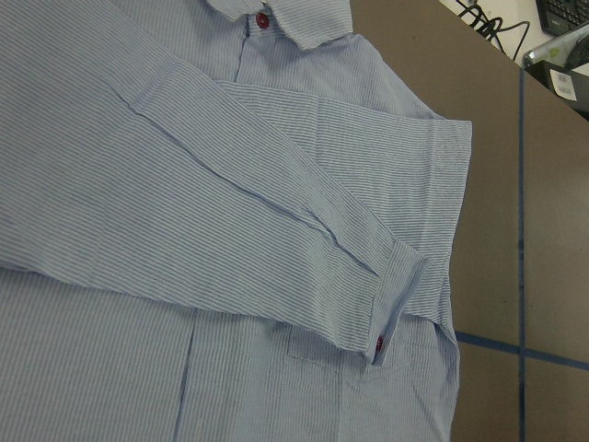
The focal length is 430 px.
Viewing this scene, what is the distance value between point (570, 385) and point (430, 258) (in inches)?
12.06

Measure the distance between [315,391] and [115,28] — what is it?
306 millimetres

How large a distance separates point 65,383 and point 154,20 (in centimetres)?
25.4

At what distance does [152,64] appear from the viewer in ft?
1.003

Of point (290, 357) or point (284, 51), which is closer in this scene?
point (290, 357)

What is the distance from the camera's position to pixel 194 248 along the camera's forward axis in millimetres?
296

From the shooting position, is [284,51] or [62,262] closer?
[62,262]

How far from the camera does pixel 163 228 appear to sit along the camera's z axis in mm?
287

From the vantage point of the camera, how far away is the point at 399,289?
38.9 centimetres

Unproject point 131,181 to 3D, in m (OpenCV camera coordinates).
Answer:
(-0.108, -0.027, 0.283)

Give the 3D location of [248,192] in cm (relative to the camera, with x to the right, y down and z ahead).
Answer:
(-3.6, -2.3, 32.7)

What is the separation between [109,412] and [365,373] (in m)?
0.204

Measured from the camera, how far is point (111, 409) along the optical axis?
0.258m

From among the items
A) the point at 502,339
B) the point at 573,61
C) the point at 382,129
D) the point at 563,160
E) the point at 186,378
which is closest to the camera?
the point at 186,378

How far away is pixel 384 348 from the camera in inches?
14.29

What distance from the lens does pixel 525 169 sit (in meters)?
0.574

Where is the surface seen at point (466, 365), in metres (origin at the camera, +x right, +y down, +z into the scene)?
(0.177, 0.147, 0.443)

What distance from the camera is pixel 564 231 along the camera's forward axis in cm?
60.5

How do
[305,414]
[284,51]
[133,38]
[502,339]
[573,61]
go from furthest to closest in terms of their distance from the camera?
[573,61] > [502,339] > [284,51] > [305,414] > [133,38]

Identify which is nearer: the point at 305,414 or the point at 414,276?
the point at 305,414

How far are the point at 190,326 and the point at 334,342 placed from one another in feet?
0.366

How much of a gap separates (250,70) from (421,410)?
1.104ft

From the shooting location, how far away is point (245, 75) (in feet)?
1.148
